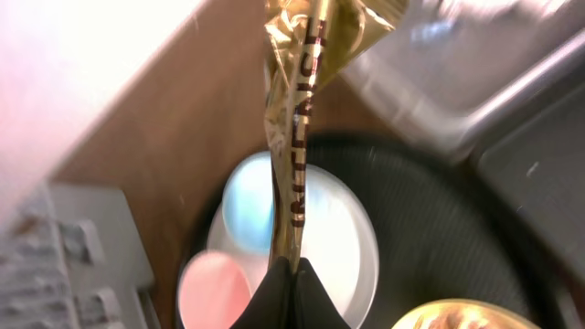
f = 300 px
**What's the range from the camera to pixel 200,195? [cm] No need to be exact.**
39 centimetres.

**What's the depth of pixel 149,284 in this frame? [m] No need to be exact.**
0.38 metres.

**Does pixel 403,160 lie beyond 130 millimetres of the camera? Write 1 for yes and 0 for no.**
1

